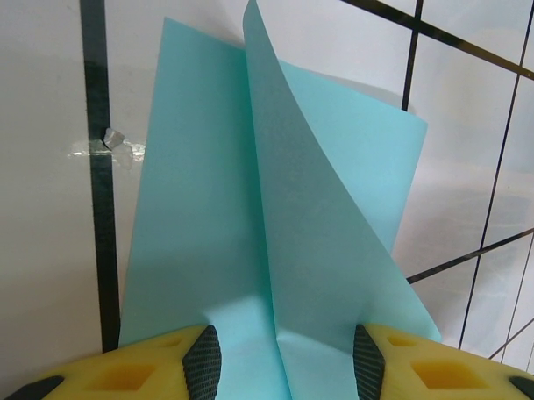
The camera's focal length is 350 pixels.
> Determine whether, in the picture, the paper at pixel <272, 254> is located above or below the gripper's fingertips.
Above
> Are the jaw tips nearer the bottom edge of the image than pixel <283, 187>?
Yes
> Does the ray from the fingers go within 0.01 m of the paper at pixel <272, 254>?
No
